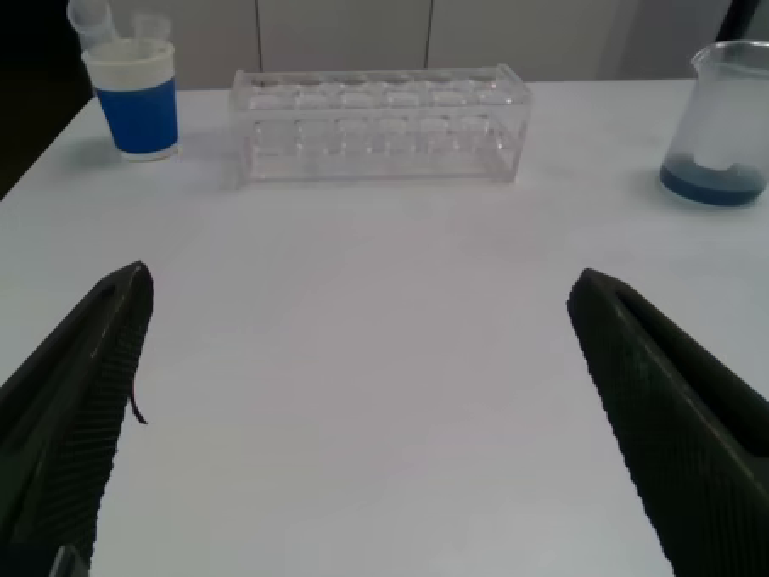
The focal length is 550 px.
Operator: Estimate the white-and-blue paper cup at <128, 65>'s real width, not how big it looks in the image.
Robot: The width of the white-and-blue paper cup at <128, 65> is 6.3 cm.
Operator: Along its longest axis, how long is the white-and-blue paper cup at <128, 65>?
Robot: Judging from the image, the white-and-blue paper cup at <128, 65> is about 10.2 cm long.
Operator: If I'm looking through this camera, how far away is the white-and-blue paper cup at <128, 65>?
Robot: The distance between the camera and the white-and-blue paper cup at <128, 65> comes out to 45.1 cm.
